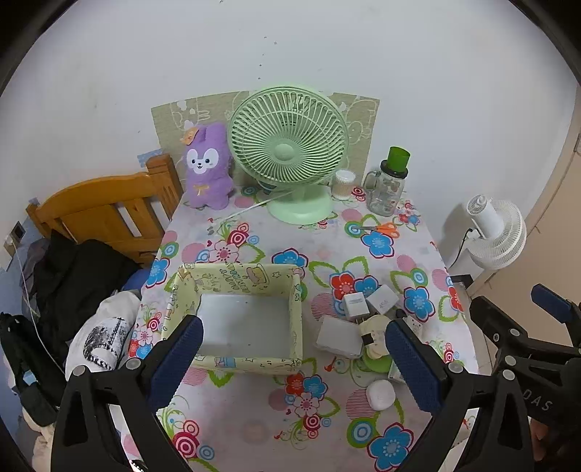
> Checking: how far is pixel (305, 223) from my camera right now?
53.8 centimeters
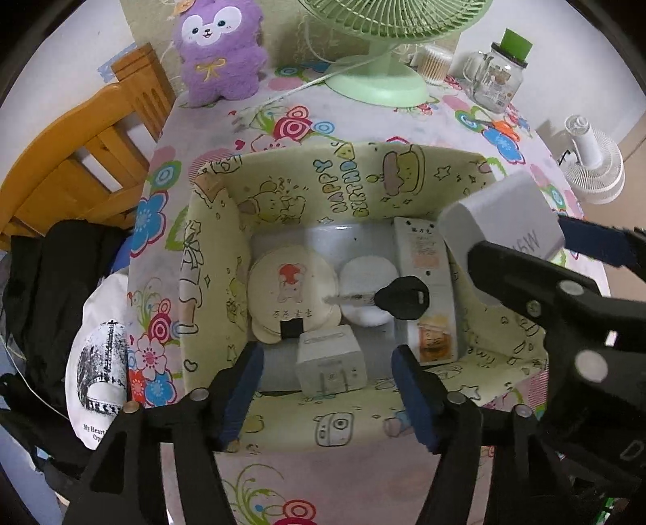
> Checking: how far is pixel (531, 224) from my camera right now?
7.9 centimeters
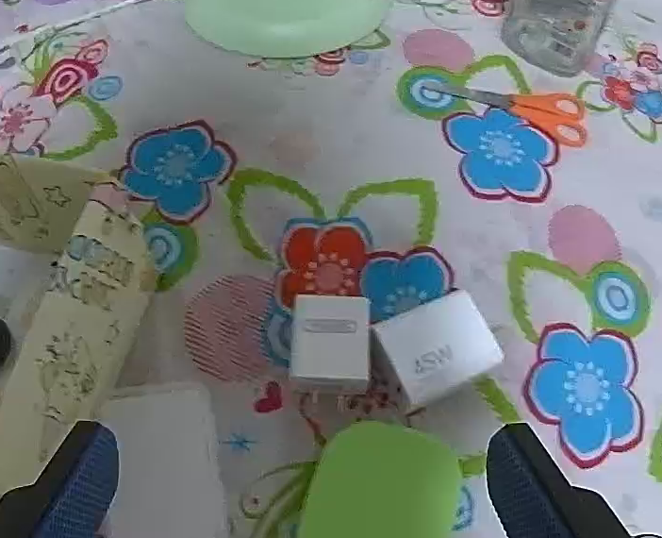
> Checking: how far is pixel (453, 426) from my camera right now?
29.3 centimeters
